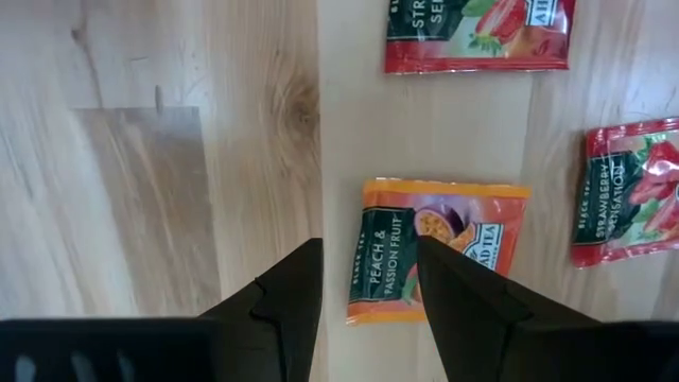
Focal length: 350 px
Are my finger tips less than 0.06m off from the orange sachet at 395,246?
yes
